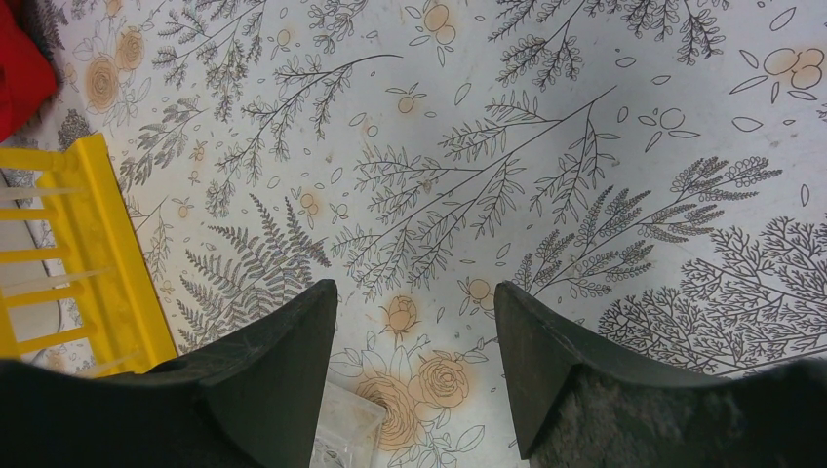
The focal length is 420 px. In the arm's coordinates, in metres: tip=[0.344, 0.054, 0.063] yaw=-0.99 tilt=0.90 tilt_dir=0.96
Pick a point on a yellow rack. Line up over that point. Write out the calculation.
Yellow rack: pixel (98, 264)
Where the gripper would land: (469, 270)
Error right in the image ≈ -0.277 m
Error up in the image ≈ -0.008 m
Image right, in the arm's axes = (cos(yaw), sin(yaw)) = (cos(-0.99), sin(-0.99)) = (0.549, -0.836)
Image up, in the arm's axes = (-sin(yaw), cos(yaw)) = (0.836, 0.549)
Move = error right × image right + error up × image up = -0.277 × (0.549, -0.836) + (-0.008) × (0.836, 0.549) = (-0.159, 0.227) m
Target = tip + move = (0.344, 0.054) + (-0.159, 0.227) = (0.185, 0.281) m
Distance to move = √((-0.159)² + 0.227²) = 0.277 m
Lined up before the move (within 0.02 m)? 0.277 ≥ 0.02, so no
